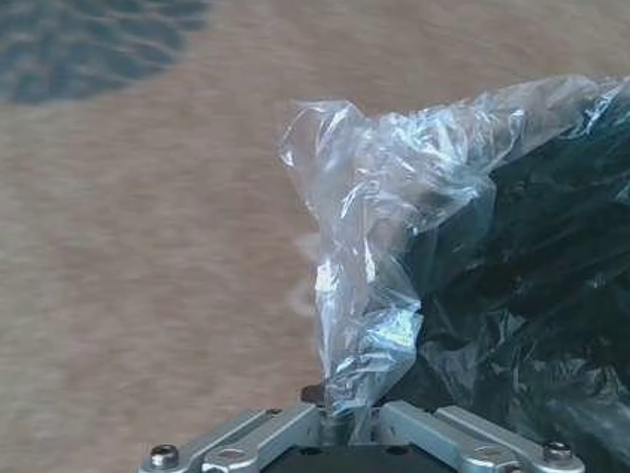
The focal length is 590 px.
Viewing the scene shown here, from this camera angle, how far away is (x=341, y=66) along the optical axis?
2.231 feet

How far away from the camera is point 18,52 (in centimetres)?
61.2

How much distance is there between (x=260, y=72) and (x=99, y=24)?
0.185 meters

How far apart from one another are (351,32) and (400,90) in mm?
101

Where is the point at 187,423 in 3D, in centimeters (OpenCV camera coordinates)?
(-9.9, 14.5, 45.1)

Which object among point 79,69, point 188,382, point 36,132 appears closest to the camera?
point 188,382

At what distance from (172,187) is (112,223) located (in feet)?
0.216

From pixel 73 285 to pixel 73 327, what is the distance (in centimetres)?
3.8

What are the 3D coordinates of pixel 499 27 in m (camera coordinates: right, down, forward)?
(0.236, -0.267, 0.764)

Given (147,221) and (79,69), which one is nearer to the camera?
(147,221)

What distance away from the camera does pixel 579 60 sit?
29.83 inches

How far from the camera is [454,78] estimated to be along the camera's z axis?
701 millimetres

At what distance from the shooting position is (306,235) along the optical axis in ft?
1.830

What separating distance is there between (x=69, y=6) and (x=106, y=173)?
0.233m

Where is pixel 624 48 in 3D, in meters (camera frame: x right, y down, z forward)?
(0.409, -0.248, 0.786)

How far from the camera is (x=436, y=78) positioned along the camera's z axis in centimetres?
69.6

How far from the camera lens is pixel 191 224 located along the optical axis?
0.542 m

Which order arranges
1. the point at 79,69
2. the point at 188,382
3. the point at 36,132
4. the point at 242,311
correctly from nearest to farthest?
the point at 188,382, the point at 242,311, the point at 36,132, the point at 79,69

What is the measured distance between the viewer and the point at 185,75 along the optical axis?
0.635 meters

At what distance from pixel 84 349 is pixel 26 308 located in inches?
2.42

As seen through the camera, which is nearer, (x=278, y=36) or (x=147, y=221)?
(x=147, y=221)

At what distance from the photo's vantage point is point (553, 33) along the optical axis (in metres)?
0.775

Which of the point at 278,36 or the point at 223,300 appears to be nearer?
the point at 223,300
